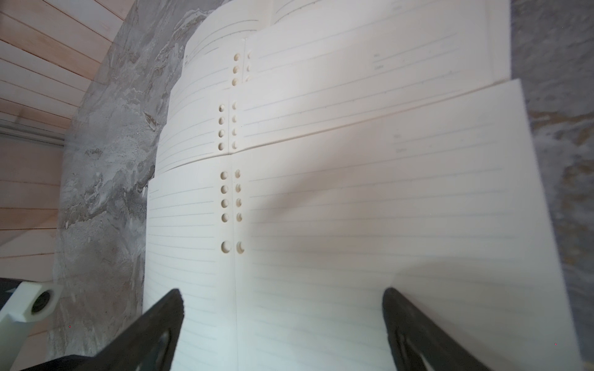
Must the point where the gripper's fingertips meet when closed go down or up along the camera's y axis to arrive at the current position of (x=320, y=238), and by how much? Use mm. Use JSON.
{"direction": "up", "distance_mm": 19}

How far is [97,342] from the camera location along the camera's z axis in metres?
0.315

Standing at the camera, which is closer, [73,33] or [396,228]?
[396,228]

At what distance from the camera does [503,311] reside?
3.33 inches

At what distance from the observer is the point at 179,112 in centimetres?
21.3

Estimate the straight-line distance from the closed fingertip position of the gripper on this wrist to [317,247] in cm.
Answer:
4.0

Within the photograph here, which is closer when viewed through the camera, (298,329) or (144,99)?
(298,329)

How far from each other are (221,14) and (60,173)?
2.699 ft

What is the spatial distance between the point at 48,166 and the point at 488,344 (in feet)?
3.275

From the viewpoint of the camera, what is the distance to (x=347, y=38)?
12.6cm

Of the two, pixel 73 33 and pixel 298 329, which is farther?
pixel 73 33

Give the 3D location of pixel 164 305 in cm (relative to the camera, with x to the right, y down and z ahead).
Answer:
(-4.7, 4.5, 8.1)

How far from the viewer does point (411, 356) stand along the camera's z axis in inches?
3.12

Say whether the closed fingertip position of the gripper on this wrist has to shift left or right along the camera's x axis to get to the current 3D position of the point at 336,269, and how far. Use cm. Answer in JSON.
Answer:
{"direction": "right", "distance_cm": 2.9}

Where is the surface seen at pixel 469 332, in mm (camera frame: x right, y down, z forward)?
(79, 60, 89)

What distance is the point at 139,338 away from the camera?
67 mm

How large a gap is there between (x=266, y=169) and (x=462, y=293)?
12.1 centimetres

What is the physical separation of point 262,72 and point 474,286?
168 millimetres

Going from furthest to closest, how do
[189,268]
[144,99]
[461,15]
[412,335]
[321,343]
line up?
[144,99], [189,268], [321,343], [461,15], [412,335]

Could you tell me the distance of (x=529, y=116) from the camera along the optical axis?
0.085 m

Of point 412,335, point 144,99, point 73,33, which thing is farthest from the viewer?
point 73,33

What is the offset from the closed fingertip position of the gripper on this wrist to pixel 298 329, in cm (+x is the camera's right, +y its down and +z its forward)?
(0.7, 3.4, 3.3)

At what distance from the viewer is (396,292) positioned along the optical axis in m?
0.088

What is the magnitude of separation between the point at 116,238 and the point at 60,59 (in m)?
0.481

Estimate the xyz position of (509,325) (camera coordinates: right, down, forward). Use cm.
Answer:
(9.0, 5.3, 8.3)

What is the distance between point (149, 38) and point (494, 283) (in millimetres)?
479

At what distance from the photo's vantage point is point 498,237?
0.285 feet
